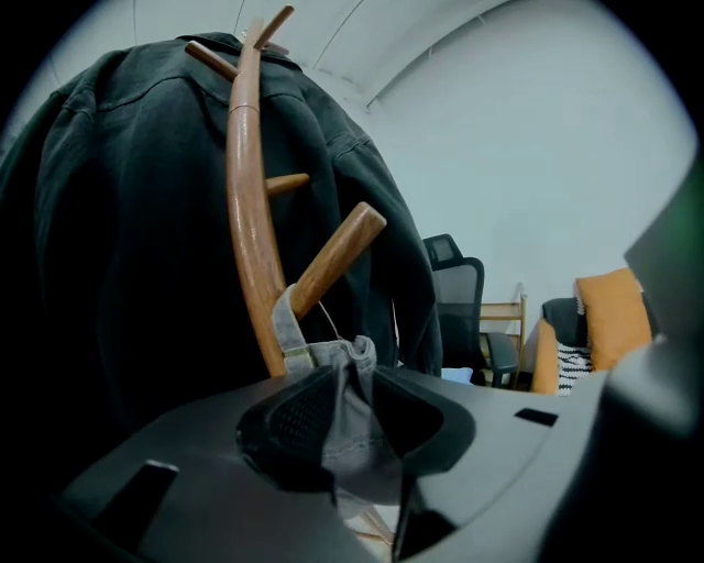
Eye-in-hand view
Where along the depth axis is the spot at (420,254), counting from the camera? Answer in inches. 8 inches
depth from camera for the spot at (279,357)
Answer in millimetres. 108 millimetres
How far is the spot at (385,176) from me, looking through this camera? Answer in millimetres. 207 millimetres
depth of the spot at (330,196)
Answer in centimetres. 18 centimetres
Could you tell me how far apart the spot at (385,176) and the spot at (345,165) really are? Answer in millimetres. 62 millimetres
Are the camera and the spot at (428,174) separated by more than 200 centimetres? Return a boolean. false
